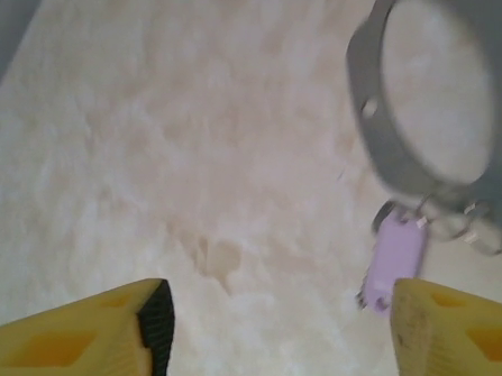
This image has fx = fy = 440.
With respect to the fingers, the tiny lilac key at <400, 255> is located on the right.
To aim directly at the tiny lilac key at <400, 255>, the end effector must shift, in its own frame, down.
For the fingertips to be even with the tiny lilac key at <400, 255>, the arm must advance 0.094 meters.
